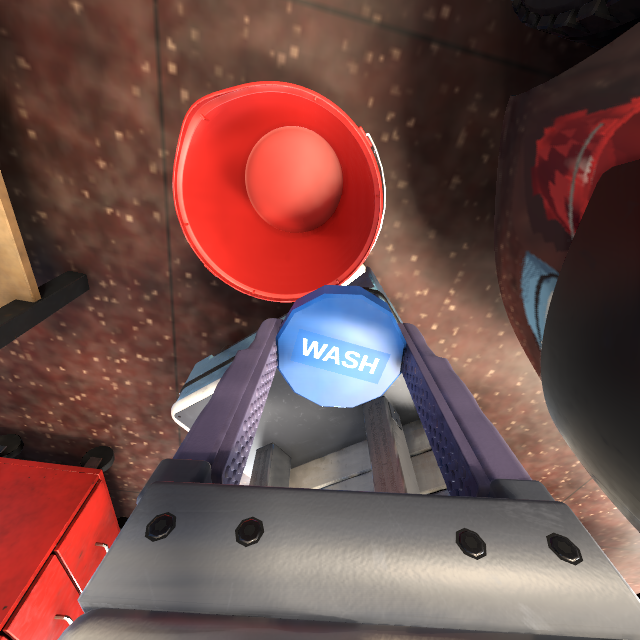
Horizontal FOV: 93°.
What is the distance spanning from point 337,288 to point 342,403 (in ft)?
0.20

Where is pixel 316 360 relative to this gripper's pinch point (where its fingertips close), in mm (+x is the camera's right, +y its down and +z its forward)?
(-12, 11, -24)

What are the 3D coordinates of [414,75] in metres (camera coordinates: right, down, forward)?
(0.168, -0.434, 0.531)

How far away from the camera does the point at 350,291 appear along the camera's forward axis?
13.7cm

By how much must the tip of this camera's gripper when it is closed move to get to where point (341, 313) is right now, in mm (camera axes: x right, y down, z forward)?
(-1, -11, -33)

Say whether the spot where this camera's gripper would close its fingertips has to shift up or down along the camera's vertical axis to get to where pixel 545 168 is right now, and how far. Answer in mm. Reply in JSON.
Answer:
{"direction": "up", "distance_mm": 142}

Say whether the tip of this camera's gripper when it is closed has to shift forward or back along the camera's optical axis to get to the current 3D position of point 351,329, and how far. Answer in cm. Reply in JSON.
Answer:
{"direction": "back", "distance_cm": 3.0}

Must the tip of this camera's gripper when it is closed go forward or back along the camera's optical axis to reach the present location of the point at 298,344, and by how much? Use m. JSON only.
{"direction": "back", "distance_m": 0.027}

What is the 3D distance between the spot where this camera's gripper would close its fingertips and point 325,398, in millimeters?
36

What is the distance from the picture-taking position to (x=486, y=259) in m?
0.71

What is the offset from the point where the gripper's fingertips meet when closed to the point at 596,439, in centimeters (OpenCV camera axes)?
(20.1, 8.3, 6.2)

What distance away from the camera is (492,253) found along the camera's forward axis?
0.70m

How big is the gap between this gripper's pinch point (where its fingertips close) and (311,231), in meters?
0.54

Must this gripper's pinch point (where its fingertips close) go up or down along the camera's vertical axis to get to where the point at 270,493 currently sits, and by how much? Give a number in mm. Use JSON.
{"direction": "down", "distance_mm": 25}

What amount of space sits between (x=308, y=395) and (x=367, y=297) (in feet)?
0.19

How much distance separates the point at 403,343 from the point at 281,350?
0.189 feet

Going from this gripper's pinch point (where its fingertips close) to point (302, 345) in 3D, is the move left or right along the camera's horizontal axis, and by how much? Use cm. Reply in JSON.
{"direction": "left", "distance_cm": 1.9}

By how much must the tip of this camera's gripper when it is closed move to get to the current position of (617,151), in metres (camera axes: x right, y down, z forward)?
(0.184, -0.118, 0.028)

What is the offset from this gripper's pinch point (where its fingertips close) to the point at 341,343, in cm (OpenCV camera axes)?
(0.0, 0.3, -2.8)

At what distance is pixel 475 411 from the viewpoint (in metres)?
0.10
